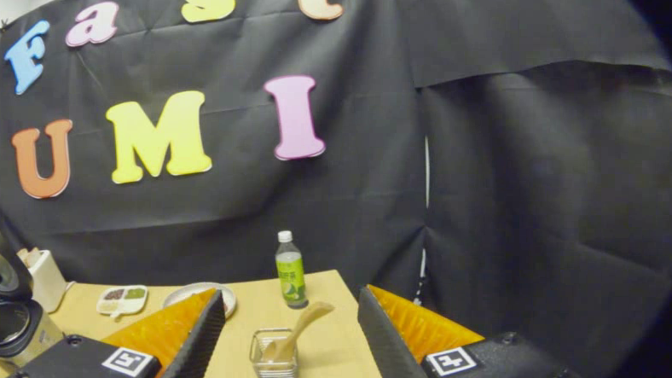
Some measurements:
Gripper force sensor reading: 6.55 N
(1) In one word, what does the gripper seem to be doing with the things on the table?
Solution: Reaching
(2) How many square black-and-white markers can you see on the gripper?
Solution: There are two square markers on the gripper.
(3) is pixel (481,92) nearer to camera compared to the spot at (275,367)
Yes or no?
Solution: No.
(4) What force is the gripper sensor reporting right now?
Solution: 6.55 N
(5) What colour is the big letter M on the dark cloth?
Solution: The letter M is yellow.
